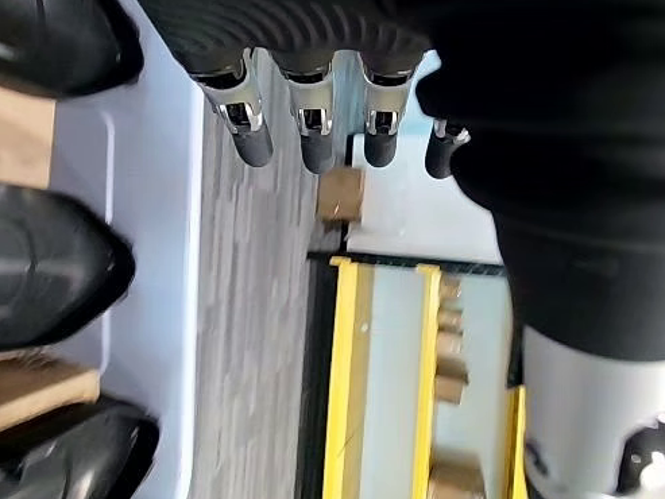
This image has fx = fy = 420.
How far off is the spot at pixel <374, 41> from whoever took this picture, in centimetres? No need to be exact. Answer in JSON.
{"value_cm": 9}
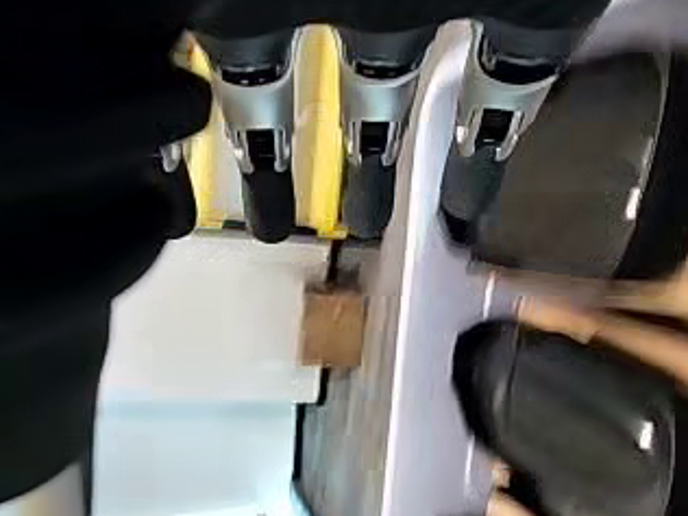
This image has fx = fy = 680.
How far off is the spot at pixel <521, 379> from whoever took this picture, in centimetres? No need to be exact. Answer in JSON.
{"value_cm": 46}
